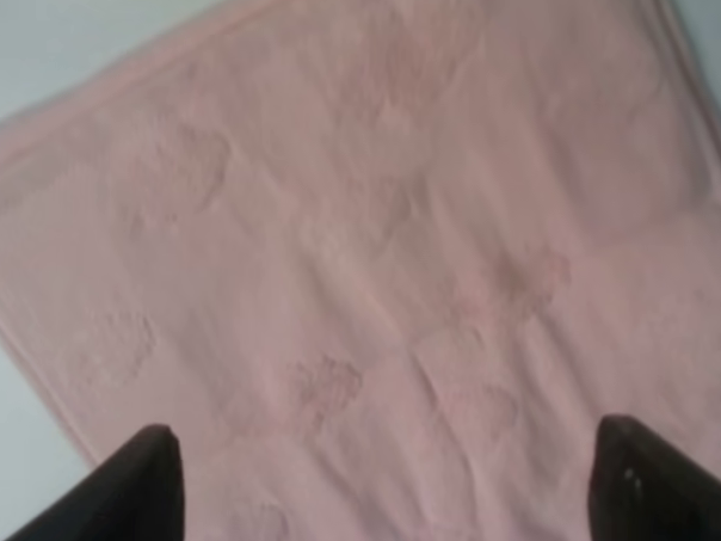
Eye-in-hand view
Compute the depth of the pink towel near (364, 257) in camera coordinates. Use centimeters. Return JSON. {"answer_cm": 22.8}
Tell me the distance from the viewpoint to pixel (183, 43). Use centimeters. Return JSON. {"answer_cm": 21.3}
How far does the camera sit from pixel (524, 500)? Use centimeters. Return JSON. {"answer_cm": 25.3}
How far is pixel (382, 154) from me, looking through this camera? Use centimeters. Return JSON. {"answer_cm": 22.1}
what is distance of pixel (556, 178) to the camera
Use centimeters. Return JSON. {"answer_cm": 22.7}
